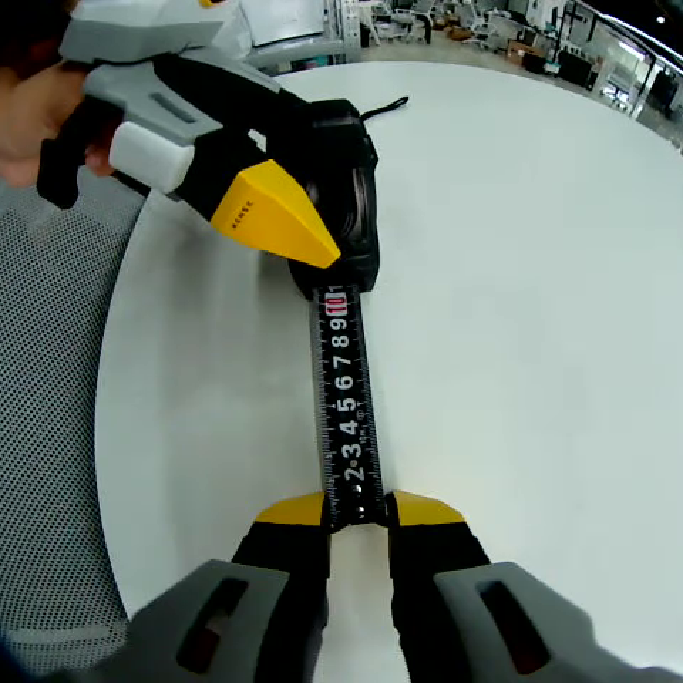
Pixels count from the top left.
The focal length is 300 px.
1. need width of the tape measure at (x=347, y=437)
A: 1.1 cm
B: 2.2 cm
B: 2.2 cm
